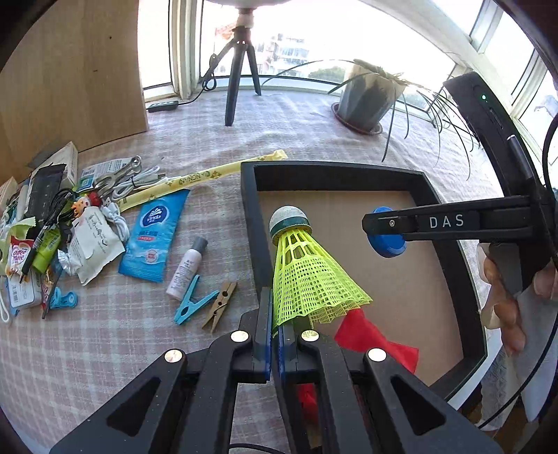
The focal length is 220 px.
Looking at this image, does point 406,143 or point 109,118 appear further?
point 406,143

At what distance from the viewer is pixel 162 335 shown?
18.3 cm

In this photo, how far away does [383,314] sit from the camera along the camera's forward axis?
23.0cm

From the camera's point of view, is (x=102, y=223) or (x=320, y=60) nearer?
(x=102, y=223)

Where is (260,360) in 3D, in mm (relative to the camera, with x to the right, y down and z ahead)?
(-6, 46, 71)

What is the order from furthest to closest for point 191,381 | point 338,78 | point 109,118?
point 338,78 → point 109,118 → point 191,381

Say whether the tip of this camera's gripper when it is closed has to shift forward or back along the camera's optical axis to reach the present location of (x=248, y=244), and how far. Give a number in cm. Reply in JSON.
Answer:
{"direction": "forward", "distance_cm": 11.5}

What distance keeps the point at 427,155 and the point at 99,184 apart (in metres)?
0.716

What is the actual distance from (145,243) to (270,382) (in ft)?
0.656

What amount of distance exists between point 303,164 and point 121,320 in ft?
0.931

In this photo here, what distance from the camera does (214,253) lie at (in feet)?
0.770

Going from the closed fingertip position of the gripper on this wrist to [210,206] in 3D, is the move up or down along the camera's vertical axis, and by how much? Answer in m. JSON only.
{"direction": "up", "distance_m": 0.073}

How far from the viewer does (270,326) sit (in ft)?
0.287

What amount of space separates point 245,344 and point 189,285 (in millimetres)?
147

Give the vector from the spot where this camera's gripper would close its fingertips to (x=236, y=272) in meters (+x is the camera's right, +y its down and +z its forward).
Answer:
(-0.042, 0.004, 0.098)

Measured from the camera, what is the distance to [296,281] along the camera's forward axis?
106 mm

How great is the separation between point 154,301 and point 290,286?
170mm

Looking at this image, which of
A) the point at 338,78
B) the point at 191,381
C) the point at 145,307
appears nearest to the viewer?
the point at 191,381

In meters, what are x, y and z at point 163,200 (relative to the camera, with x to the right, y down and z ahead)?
(-0.140, -0.046, 0.240)

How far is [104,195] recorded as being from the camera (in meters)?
0.225

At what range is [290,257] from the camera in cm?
12.2

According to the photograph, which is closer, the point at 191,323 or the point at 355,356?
the point at 355,356

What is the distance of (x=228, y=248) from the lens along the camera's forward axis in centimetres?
24.0

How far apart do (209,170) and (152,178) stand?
8.3 centimetres

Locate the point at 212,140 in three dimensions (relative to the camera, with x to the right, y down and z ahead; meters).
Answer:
(-0.103, -0.159, 0.318)

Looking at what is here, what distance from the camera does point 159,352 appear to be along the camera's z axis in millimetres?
174

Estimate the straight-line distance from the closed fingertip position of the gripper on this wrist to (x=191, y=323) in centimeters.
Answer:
12.0
